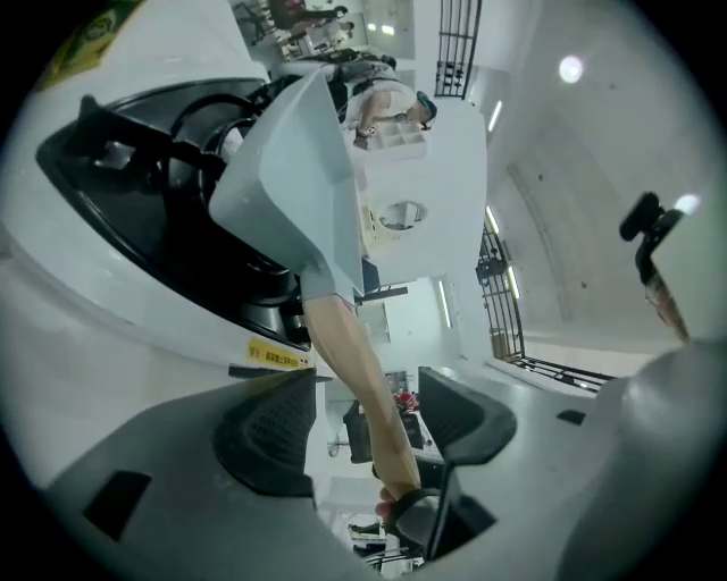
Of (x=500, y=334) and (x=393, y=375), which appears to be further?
(x=393, y=375)

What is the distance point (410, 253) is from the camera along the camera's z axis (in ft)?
6.629

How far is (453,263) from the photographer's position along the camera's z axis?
196.6 centimetres

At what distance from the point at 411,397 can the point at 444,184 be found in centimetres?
403.1

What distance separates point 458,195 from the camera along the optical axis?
79.98 inches

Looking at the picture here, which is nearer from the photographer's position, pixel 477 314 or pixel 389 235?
pixel 389 235

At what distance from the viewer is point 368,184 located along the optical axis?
2.206 m

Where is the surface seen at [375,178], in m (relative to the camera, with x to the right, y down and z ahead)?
(0.117, -1.568, 2.207)

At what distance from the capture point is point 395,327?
452.6 cm

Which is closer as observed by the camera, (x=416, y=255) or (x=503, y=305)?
(x=416, y=255)

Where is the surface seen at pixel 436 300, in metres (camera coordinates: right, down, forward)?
(1.915, 0.328, 4.531)

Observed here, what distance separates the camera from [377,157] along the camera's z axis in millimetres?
2172

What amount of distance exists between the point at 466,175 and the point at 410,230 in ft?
4.383

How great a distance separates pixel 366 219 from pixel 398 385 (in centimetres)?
429.4

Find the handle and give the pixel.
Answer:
[345, 352]

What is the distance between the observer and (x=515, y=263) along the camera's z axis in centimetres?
557.2

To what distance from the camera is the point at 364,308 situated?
4.588 m

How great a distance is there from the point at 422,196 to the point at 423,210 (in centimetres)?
23.1
